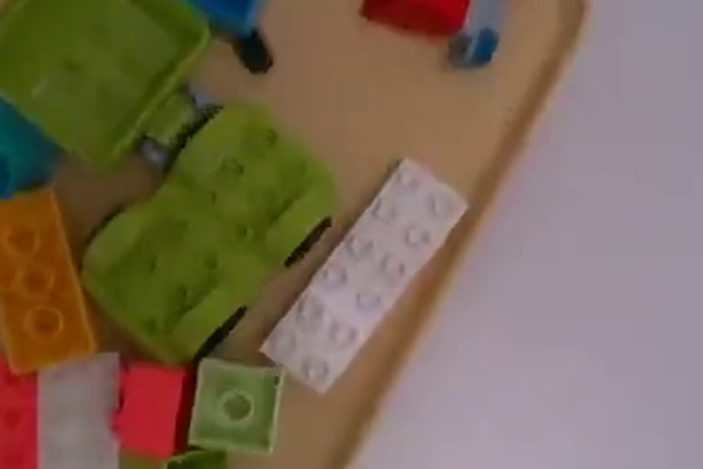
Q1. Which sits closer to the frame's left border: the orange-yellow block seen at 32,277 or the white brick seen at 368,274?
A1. the orange-yellow block

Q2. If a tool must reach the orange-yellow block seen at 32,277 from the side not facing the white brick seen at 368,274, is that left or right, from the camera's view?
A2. left

